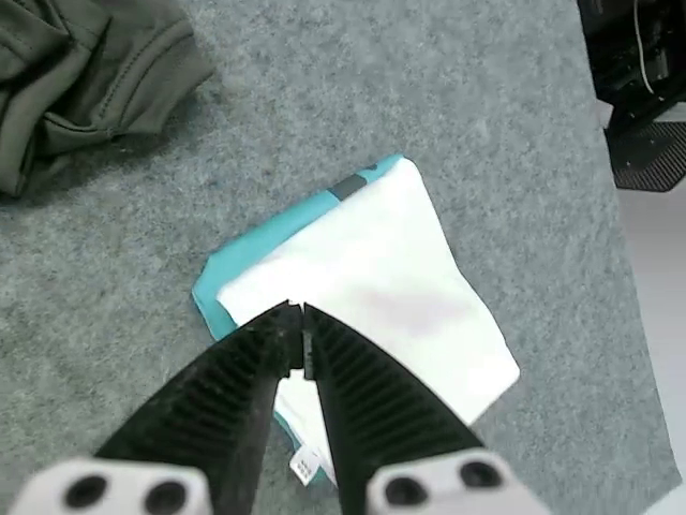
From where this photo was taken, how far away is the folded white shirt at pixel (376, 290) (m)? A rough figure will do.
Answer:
0.26 m
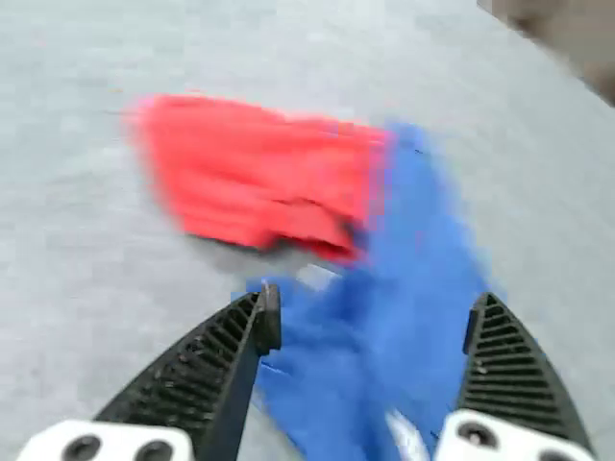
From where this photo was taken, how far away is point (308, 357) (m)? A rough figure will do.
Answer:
0.28 m
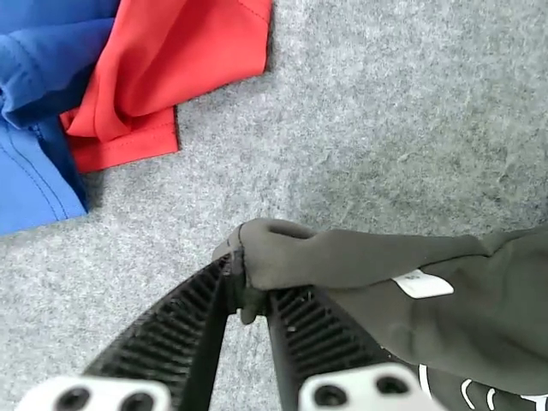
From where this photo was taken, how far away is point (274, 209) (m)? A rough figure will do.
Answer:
0.23 m
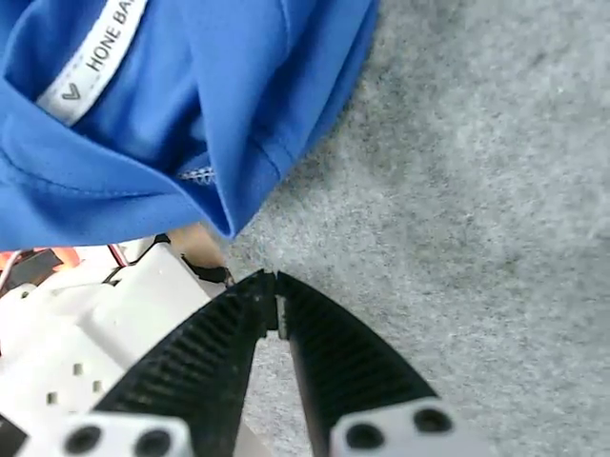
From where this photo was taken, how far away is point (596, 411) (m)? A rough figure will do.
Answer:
0.18 m
